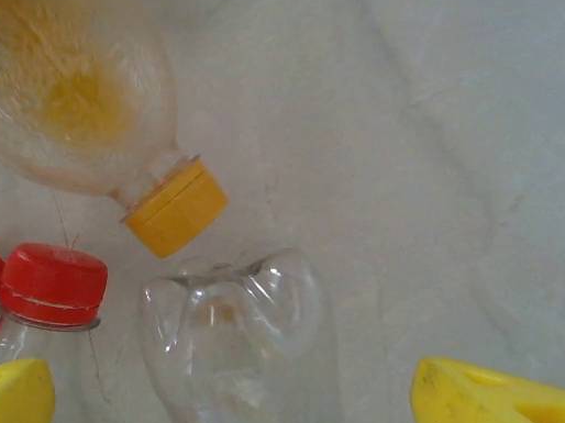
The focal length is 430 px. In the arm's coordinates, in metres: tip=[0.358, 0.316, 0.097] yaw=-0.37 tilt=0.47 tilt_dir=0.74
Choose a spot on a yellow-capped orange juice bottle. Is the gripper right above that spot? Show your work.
Yellow-capped orange juice bottle: pixel (61, 87)
Spot straight below the gripper: (186, 300)
Offset right in the picture ≈ -0.039 m
Offset up in the picture ≈ 0.070 m
Picture right, in the arm's axes = (cos(yaw), sin(yaw)) = (cos(-0.37), sin(-0.37)) = (0.932, -0.362)
Picture up, in the arm's axes = (-sin(yaw), cos(yaw)) = (0.362, 0.932)
Move = offset right × picture right + offset up × picture up = -0.039 × (0.932, -0.362) + 0.070 × (0.362, 0.932) = (-0.011, 0.079) m
New position = tip + move = (0.358, 0.316) + (-0.011, 0.079) = (0.347, 0.395) m
Distance to move = √((-0.011)² + 0.079²) = 0.080 m
Lined up (within 0.02 m)? 0.080 ≥ 0.02, so no
